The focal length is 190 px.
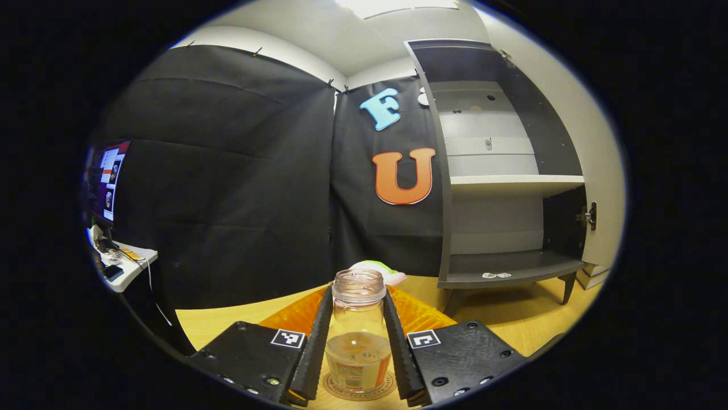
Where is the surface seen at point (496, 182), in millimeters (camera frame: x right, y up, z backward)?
(215, 42, -230)

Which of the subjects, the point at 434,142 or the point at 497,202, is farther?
the point at 434,142

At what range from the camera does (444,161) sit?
27.4 centimetres

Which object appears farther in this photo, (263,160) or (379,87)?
(379,87)

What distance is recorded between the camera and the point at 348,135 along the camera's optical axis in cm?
94.2

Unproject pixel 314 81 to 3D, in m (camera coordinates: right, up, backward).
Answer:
(-0.301, 0.910, -0.894)

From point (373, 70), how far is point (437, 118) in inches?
74.21

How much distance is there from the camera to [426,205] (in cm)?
69.0

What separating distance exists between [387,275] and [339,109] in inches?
43.24

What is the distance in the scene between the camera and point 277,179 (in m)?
0.756

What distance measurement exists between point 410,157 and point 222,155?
0.819m

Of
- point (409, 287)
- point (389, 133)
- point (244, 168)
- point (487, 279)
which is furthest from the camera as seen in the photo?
point (389, 133)

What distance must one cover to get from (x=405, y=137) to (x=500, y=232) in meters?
0.627

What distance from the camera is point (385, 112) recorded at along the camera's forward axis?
0.876 m

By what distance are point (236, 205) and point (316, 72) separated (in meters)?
1.712

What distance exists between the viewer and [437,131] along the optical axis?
0.286 m

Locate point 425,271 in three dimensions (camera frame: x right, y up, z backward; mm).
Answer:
(256, -298, -656)

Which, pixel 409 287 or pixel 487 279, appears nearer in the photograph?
pixel 487 279

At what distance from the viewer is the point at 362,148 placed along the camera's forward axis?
2.914 ft

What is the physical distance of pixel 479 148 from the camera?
45.9cm

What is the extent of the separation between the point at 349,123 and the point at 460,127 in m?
0.662

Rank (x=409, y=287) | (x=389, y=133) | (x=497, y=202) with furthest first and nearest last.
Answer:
(x=389, y=133) → (x=409, y=287) → (x=497, y=202)

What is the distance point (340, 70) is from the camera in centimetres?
159.3
